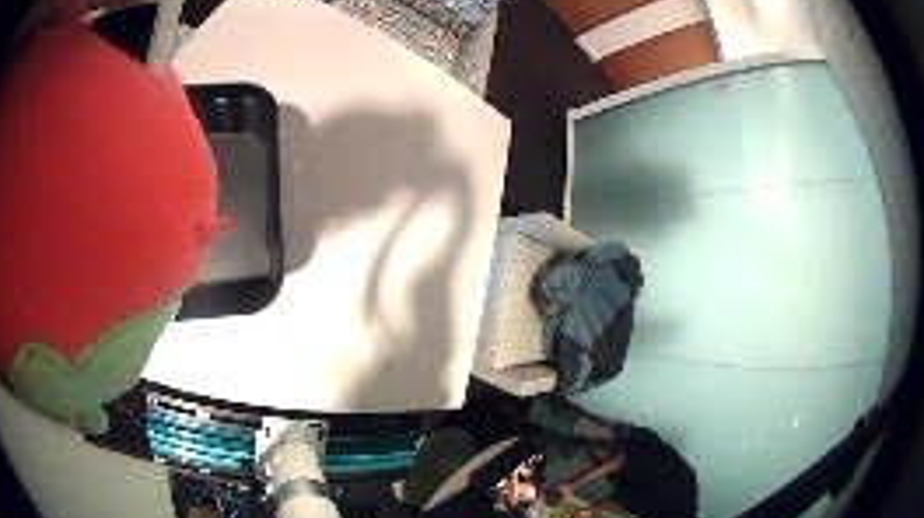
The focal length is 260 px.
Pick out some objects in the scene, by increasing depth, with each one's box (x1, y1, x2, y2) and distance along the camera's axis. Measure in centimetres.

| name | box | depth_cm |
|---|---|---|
| black tray | [178, 84, 284, 318] | 35.1 |
| blue-gray cloth | [536, 242, 644, 396] | 129.1 |

